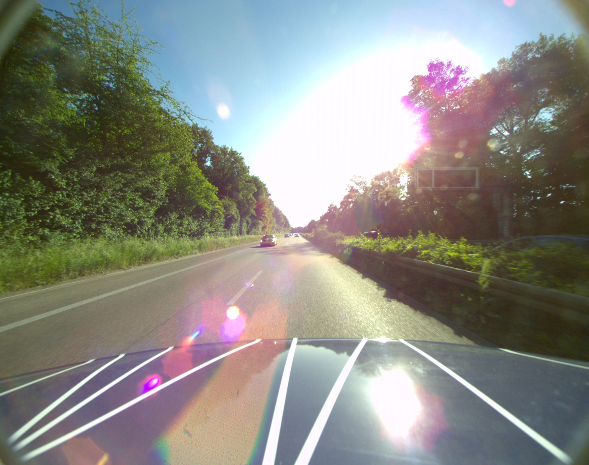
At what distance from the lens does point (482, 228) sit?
22.5 metres

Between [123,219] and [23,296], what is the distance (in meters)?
8.84

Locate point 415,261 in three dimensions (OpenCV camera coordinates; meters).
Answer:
(3.39, 0.77, 5.86)

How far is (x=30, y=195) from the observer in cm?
950

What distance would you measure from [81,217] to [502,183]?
31.5m

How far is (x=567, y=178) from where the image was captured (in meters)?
14.0

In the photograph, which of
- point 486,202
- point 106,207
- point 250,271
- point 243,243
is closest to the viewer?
point 250,271

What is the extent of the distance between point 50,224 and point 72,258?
172 inches

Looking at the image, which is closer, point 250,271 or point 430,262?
point 430,262

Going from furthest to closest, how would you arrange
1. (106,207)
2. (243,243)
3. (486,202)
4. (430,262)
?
(243,243) > (486,202) > (106,207) > (430,262)

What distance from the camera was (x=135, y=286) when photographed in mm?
7206

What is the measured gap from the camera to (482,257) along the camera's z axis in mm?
5161

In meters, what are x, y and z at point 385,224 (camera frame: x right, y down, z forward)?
(19.58, -2.14, 44.94)

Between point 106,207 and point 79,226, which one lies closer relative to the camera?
point 79,226

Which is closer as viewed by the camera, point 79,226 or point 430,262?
point 430,262

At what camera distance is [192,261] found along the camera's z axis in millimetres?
13494

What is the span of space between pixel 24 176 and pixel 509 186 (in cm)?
3348

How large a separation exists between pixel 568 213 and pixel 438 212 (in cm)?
1804

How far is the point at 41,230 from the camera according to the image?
9.84 m

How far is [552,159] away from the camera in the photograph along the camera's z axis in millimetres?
16293

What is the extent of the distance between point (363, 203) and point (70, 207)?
6474cm

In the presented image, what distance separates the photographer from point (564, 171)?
13469 mm

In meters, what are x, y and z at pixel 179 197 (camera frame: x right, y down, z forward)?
(-12.85, -4.09, 22.86)
